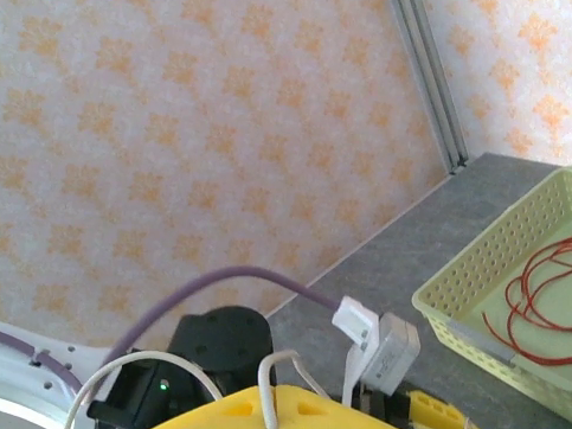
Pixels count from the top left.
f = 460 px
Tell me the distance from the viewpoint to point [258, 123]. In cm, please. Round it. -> Maybe 77cm.
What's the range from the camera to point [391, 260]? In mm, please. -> 758mm or so.
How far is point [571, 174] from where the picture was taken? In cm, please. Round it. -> 61cm, roughly.
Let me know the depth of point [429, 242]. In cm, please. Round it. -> Looks like 75cm.
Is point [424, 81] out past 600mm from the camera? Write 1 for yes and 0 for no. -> 1
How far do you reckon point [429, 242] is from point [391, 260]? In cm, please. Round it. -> approx 7cm
